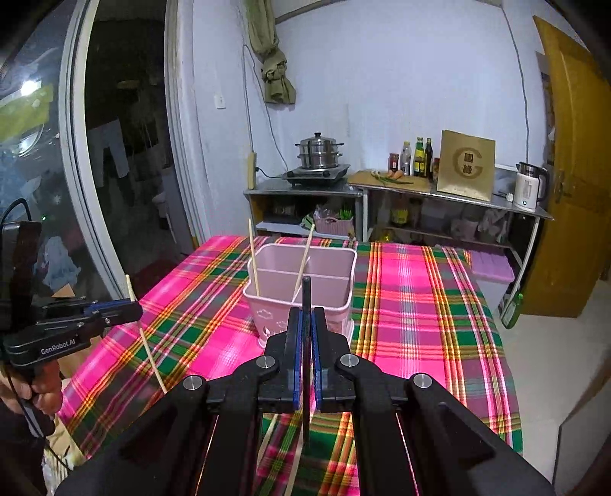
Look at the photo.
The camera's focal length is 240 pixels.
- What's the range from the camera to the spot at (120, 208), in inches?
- 84.4 inches.
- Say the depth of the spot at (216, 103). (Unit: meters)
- 1.055 meters.
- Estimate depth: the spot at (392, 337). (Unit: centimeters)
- 35.1 centimeters.
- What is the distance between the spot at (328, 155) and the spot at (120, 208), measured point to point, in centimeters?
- 250.3 centimeters.
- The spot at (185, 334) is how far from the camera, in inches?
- 15.4 inches.
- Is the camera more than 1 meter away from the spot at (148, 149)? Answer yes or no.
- Yes.
